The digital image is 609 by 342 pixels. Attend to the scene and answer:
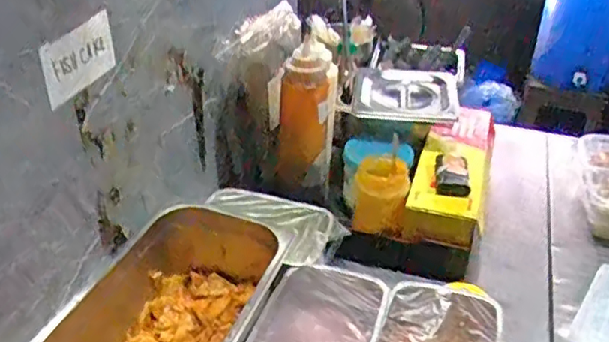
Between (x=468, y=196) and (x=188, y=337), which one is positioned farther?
(x=468, y=196)

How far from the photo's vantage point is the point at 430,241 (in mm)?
833

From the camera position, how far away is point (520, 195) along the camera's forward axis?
3.414 feet

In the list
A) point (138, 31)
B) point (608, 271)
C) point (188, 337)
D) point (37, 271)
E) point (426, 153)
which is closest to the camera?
point (37, 271)

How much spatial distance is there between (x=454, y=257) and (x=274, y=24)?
1.416 feet

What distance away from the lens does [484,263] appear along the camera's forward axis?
82.3cm

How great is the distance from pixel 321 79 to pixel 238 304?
304mm

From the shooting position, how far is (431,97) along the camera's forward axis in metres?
0.952

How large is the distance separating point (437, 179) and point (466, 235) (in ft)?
0.281

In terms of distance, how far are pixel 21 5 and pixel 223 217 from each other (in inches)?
13.14

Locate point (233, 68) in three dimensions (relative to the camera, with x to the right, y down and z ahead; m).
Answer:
(-0.098, -0.142, 0.831)

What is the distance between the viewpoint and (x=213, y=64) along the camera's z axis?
787 mm

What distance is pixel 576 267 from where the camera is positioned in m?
0.878

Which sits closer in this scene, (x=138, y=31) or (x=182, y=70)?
(x=138, y=31)

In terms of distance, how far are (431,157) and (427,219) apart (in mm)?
123

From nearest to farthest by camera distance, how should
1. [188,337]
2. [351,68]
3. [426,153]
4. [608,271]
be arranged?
[188,337], [608,271], [426,153], [351,68]

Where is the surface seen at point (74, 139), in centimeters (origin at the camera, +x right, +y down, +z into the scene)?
(-21.3, -3.0, 55.6)

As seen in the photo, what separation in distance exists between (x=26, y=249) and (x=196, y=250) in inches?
10.26

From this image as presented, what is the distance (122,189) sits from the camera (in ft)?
2.115

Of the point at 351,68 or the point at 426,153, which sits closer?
the point at 426,153

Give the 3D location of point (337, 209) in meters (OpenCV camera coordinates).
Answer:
(0.050, 0.058, 0.903)

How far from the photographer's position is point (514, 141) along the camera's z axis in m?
1.186

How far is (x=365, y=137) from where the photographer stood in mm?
905
